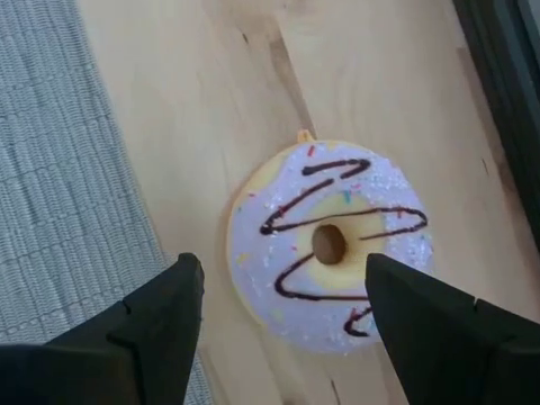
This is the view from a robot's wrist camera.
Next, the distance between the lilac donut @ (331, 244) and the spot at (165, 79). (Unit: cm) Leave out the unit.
10
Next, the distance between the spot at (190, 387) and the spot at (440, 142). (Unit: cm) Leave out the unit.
16
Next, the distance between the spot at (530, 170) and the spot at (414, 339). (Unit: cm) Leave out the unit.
14
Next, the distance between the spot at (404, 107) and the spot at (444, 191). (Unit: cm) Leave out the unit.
4
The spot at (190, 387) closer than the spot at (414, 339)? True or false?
False
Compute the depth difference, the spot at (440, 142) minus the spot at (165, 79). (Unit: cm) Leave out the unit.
3
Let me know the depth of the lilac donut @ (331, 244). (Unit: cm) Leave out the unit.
16
